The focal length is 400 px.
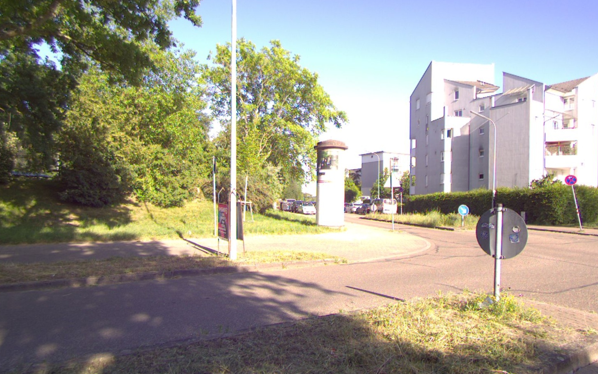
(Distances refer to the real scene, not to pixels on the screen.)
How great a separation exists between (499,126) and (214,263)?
45.8 m

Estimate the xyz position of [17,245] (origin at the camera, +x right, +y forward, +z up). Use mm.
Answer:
(-7701, 10508, -1541)

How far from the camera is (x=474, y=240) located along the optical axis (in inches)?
205

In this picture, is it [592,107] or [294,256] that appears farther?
[592,107]

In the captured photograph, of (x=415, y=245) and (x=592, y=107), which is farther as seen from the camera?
(x=592, y=107)

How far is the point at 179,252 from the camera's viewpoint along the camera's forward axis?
33.2ft

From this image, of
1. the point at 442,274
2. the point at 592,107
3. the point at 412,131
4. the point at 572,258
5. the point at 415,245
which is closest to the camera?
the point at 442,274

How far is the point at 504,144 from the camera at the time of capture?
46.5 m

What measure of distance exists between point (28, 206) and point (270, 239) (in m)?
10.7

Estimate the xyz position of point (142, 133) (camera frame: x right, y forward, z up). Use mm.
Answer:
(-8862, 22357, 2918)

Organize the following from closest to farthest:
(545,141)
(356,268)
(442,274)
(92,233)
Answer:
1. (442,274)
2. (356,268)
3. (92,233)
4. (545,141)

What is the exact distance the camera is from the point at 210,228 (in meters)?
15.2

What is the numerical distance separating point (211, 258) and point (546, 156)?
46878 millimetres

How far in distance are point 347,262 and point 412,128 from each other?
54003 millimetres

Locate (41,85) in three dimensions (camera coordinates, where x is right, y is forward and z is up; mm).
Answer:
(-9844, 14879, 3747)

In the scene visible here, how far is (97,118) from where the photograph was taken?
18287 mm

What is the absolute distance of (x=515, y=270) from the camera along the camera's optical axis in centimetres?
933

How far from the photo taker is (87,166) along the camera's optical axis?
1793cm

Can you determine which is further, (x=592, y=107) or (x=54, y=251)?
(x=592, y=107)

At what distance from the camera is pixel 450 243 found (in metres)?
15.0

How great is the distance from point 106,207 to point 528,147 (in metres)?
42.9

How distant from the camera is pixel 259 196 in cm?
2504

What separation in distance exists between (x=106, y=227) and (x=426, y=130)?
49490mm
